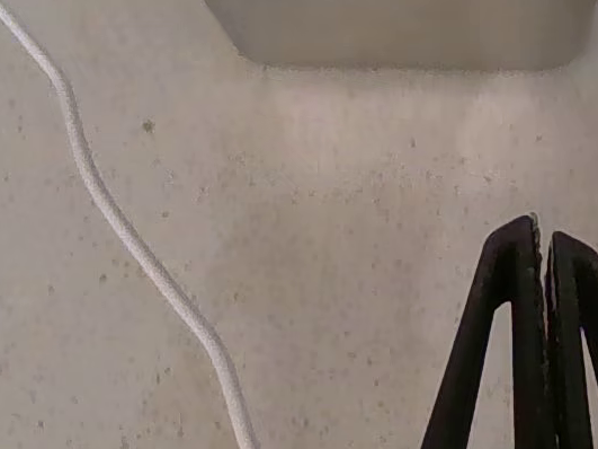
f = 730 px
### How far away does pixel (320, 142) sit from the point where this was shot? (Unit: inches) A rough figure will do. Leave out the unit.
16

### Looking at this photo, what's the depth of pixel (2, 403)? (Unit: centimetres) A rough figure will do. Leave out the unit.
35

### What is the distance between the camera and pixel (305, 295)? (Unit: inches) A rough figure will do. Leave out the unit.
14

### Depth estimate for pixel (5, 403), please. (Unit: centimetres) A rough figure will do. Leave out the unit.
35

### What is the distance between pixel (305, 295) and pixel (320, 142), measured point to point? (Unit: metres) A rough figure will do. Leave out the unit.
0.09

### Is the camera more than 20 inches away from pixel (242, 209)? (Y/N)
N.

